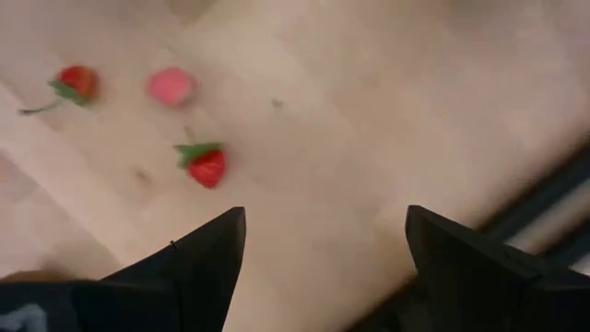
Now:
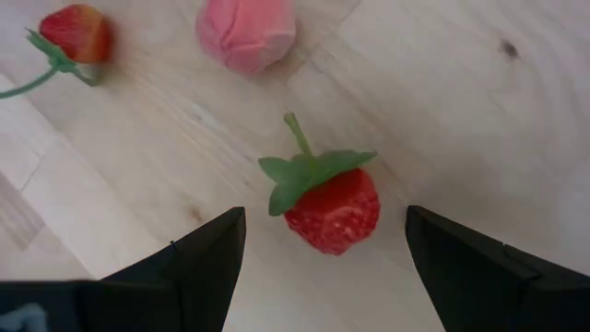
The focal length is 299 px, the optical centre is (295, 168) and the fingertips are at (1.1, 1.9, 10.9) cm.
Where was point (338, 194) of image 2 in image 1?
[208, 159]
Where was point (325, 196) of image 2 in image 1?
[202, 159]
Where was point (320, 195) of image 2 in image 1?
[200, 159]
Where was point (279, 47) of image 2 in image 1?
[184, 98]
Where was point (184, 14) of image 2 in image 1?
[136, 75]
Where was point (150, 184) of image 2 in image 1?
[115, 160]
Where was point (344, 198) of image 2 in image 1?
[210, 160]
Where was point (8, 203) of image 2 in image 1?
[7, 172]
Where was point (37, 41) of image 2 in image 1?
[55, 84]
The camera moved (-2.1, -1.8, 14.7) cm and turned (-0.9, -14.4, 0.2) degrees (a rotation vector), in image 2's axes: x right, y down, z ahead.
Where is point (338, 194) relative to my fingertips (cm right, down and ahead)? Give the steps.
In image 1: (208, 159)
Lens distortion: small
Corrected for the turn = (208, 159) rotated by (0.9, 14.4, -0.2) degrees = (285, 155)
Parallax in x = 285 - 338 = -53 px
Pixels from centre = 285 - 295 = -10 px
Depth = (focal length × move right - pixels from centre × move ahead) / parallax = (299 × (-2.1) - (-10) × 14.7) / (-53) = (-627.9 - (-147)) / (-53) = -480.9 / (-53) = 9.1 cm
Right of the camera = (x - centre x) × depth / focal length = (338 - 295) × 9.1 / 299 = 1.3 cm
Down from the camera = (y - centre y) × depth / focal length = (194 - 168) × 9.1 / 299 = 0.8 cm
From the fingertips = (right, down, depth) - fingertips = (1.3, 0.8, 9.1) - (1.1, 1.9, 10.9) = (0.2, -1.1, -1.8) cm
Between the fingers? maybe
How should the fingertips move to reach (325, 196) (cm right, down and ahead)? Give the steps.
In image 1: (202, 159)
Lens distortion: too large to triangulate
Estimated depth ≈ 9.8 cm
Right of the camera = (x - centre x) × depth / focal length = (325 - 295) × 9.8 / 299 = 1.0 cm
Down from the camera = (y - centre y) × depth / focal length = (196 - 168) × 9.8 / 299 = 0.9 cm
From the fingertips = (right, down, depth) - fingertips = (1.0, 0.9, 9.8) - (1.1, 1.9, 10.9) = (-0.1, -1.0, -1.1) cm
Between the fingers? maybe
